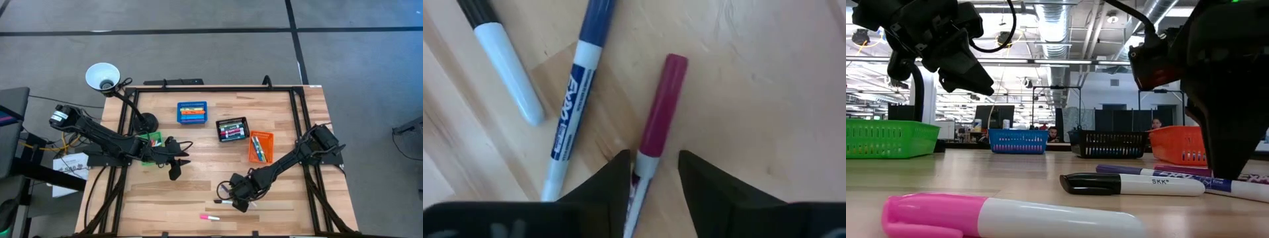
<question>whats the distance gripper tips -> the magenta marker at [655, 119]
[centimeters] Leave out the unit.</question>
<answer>2.7</answer>
